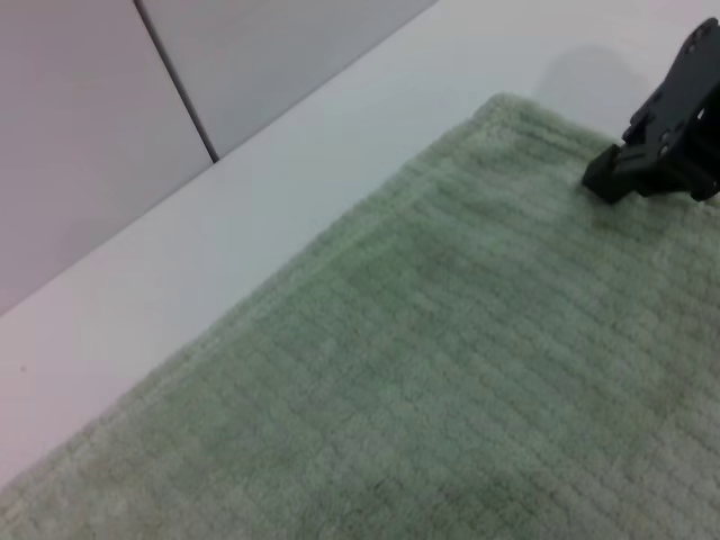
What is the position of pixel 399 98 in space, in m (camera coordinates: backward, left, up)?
(-0.418, -0.029, 0.106)

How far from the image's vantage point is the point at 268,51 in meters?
0.399

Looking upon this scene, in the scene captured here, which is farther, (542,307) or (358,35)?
(358,35)

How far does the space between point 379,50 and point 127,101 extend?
0.569ft

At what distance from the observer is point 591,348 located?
289 millimetres

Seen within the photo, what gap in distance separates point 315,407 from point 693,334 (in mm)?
160

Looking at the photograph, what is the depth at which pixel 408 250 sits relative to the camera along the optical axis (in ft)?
1.109

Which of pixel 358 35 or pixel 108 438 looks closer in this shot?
pixel 108 438

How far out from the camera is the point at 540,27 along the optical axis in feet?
1.414

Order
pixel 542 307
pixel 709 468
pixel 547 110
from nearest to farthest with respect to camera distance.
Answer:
pixel 709 468 < pixel 542 307 < pixel 547 110

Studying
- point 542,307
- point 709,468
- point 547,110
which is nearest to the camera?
point 709,468

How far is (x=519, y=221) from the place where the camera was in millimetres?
337

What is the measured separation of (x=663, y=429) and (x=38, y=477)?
0.848 feet

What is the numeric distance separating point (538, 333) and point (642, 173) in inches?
3.09

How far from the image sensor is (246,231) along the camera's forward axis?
0.376m

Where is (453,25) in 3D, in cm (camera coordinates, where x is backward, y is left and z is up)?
(-45.2, -6.6, 16.2)

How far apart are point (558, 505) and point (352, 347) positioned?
107mm

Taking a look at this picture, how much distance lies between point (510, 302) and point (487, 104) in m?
0.134

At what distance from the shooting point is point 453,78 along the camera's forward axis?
0.419 meters

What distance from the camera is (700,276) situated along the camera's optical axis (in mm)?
300

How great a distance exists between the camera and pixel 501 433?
0.898 ft

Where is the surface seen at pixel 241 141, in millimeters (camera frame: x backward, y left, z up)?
(-423, 68, 81)
